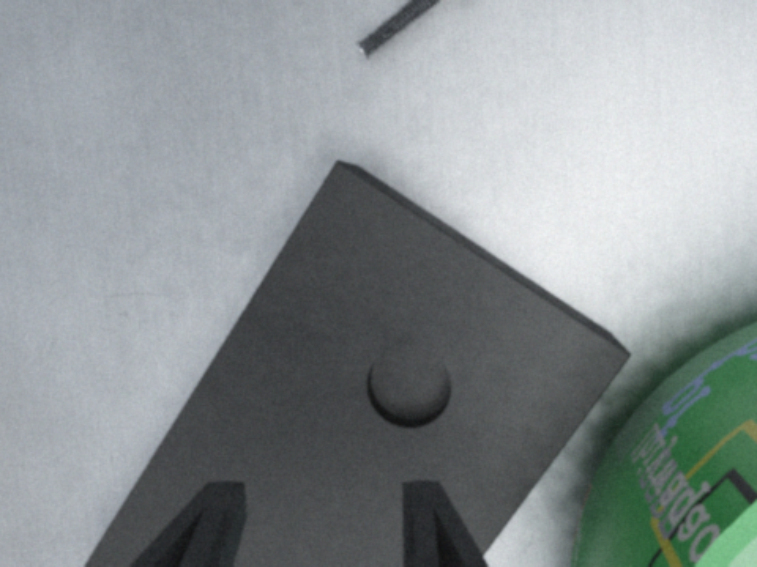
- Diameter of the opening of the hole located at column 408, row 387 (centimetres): 1.8
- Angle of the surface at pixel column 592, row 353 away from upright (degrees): 90
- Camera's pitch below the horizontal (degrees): 80
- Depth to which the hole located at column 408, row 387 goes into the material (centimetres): 0.6
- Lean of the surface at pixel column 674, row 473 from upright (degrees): 3
